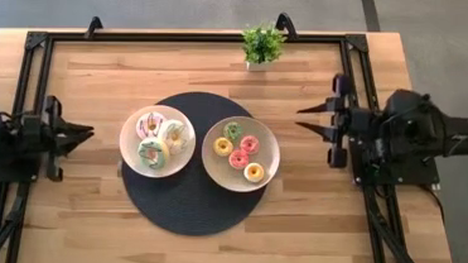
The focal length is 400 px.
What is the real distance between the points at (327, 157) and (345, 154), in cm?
5.7
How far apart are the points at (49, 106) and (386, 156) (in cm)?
74.7
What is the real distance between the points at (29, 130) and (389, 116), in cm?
68.2
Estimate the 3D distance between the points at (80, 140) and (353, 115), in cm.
54.4
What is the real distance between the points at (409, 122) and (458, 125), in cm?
15.3
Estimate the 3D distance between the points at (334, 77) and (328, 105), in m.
0.062
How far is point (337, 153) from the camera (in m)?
0.787
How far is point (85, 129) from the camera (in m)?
0.841
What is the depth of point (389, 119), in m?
0.758
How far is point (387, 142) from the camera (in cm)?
91.3
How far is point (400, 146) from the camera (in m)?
0.899
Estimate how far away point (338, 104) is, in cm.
80.2
